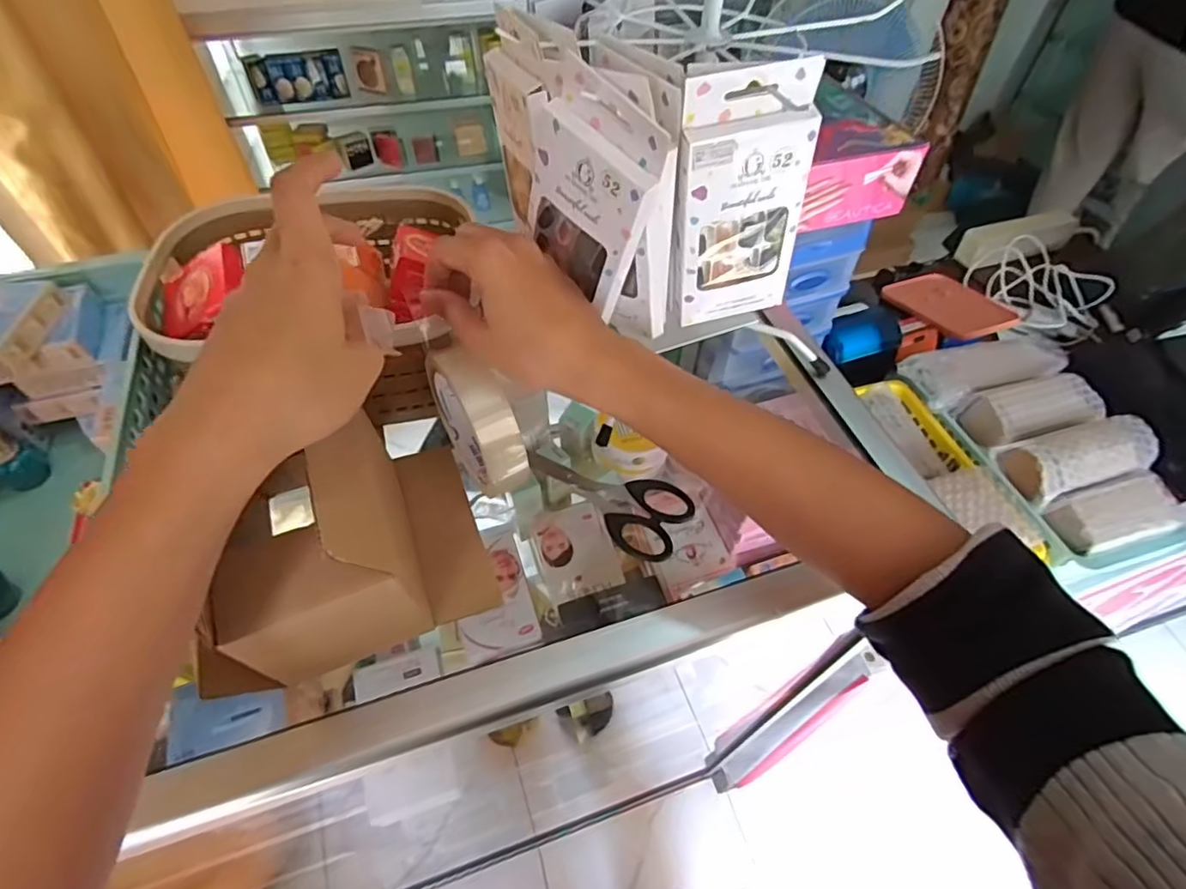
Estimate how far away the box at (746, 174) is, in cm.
32.8
